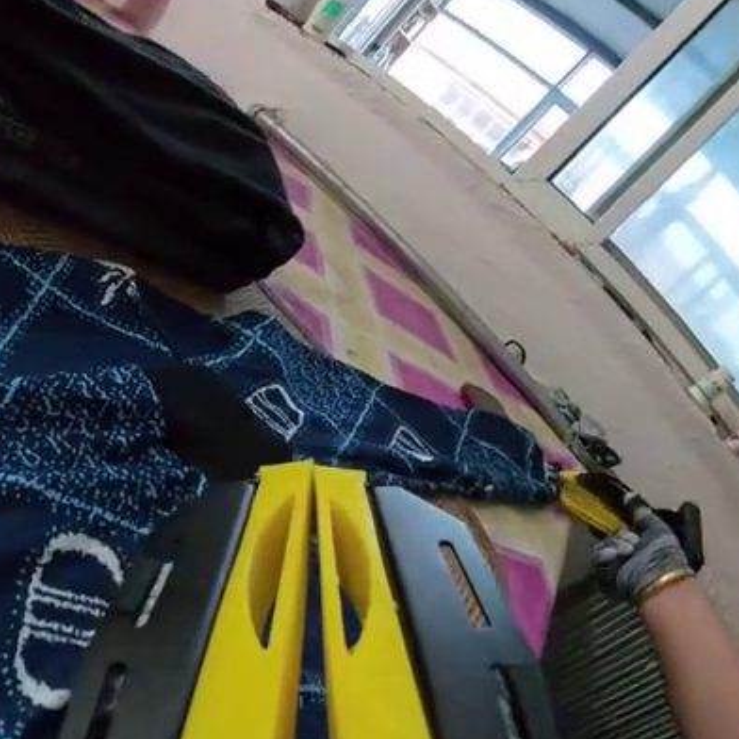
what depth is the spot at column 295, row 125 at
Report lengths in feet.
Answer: 4.8 feet
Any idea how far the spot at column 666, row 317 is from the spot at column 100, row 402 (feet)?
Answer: 4.5 feet
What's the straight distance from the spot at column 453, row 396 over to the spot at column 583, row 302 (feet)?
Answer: 2.0 feet
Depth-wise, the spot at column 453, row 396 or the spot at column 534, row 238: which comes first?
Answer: the spot at column 453, row 396
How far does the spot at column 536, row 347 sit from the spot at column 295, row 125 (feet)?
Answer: 3.0 feet
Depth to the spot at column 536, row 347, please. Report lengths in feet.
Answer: 4.3 feet
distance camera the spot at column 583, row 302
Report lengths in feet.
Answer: 4.2 feet
